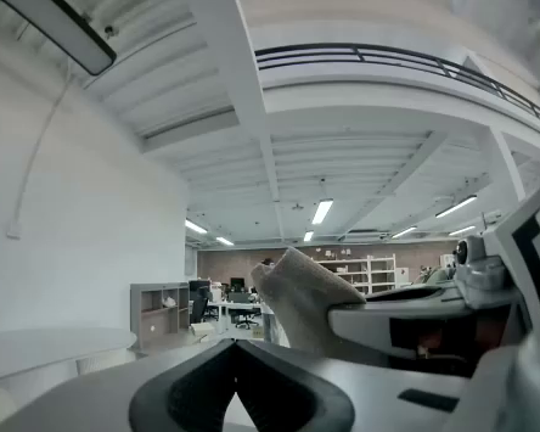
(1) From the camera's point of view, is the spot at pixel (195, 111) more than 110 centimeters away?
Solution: Yes.
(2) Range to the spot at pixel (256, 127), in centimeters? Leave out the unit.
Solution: 154.7
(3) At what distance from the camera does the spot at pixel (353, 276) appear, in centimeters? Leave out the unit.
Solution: 520.7
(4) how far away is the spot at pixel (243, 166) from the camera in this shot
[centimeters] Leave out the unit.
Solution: 246.0
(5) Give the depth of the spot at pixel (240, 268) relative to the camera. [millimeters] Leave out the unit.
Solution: 4797
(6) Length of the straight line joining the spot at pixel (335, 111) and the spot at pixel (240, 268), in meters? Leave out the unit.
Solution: 4.245
